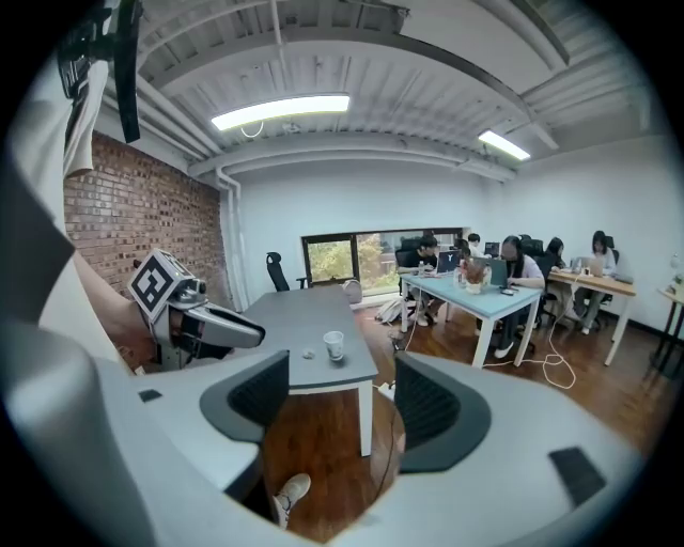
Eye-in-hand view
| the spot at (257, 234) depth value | 244.5 cm |
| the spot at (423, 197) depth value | 274.6 cm |
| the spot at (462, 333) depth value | 164.9 cm |
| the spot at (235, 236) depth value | 224.0 cm |
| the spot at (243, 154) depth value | 159.3 cm |
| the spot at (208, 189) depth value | 195.8 cm |
